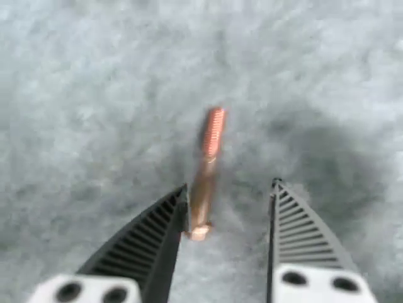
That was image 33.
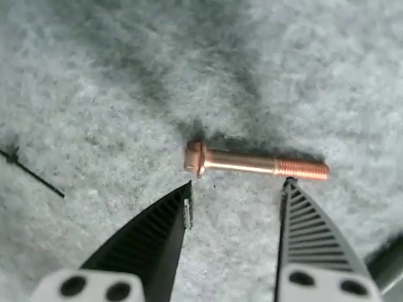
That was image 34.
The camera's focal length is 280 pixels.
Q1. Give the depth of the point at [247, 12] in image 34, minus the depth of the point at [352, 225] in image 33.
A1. -0.041 m

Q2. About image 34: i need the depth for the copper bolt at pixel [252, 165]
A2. Approximately 0.159 m

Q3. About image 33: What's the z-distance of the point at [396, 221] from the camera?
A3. Approximately 0.175 m

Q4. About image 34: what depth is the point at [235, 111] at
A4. Approximately 0.154 m

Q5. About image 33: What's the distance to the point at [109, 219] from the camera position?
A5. Approximately 0.176 m

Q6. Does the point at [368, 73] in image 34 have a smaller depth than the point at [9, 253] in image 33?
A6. Yes

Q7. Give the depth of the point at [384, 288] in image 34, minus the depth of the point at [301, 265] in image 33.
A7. 0.107 m

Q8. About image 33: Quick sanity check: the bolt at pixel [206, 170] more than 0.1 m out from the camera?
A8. Yes

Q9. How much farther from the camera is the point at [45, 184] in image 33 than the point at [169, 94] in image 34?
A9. 0.023 m

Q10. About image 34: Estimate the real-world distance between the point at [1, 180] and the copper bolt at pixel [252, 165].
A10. Approximately 0.154 m

